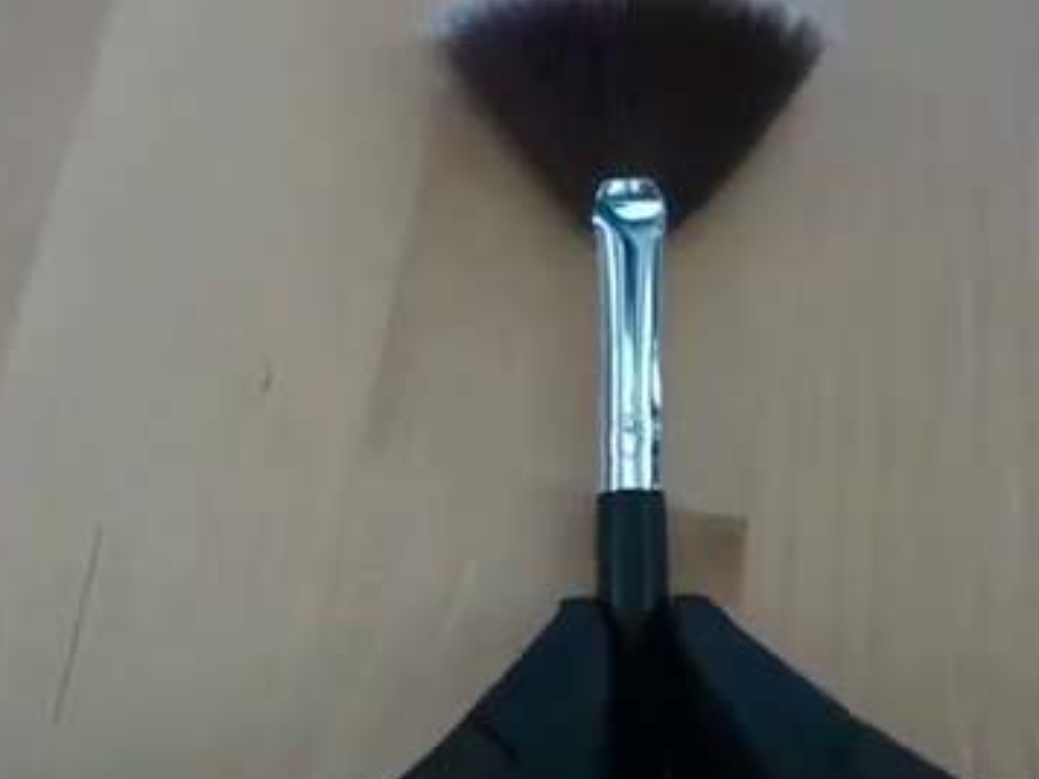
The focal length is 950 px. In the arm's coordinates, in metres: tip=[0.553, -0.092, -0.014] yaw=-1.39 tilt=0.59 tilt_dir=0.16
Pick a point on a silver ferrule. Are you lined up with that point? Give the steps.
Silver ferrule: pixel (628, 202)
Where the gripper would land: (619, 654)
Error right in the picture ≈ 0.000 m
Error up in the picture ≈ 0.043 m
Picture right, in the arm's axes = (cos(yaw), sin(yaw)) = (cos(-1.39), sin(-1.39)) = (0.180, -0.984)
Picture up, in the arm's axes = (-sin(yaw), cos(yaw)) = (0.984, 0.180)
Move = error right × picture right + error up × picture up = 0.000 × (0.180, -0.984) + 0.043 × (0.984, 0.180) = (0.042, 0.008) m
Target = tip + move = (0.553, -0.092) + (0.042, 0.008) = (0.595, -0.084) m
Length of the move = √(0.042² + 0.008²) = 0.043 m
Lined up (within 0.02 m)? 0.043 ≥ 0.02, so no
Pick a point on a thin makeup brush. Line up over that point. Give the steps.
Thin makeup brush: pixel (628, 65)
Where the gripper would land: (619, 654)
Error right in the picture ≈ 0.000 m
Error up in the picture ≈ 0.059 m
Picture right, in the arm's axes = (cos(yaw), sin(yaw)) = (cos(-1.39), sin(-1.39)) = (0.180, -0.984)
Picture up, in the arm's axes = (-sin(yaw), cos(yaw)) = (0.984, 0.180)
Move = error right × picture right + error up × picture up = 0.000 × (0.180, -0.984) + 0.059 × (0.984, 0.180) = (0.058, 0.011) m
Target = tip + move = (0.553, -0.092) + (0.058, 0.011) = (0.611, -0.081) m
Length of the move = √(0.058² + 0.011²) = 0.059 m
Already lined up (within 0.02 m)? 0.059 ≥ 0.02, so no
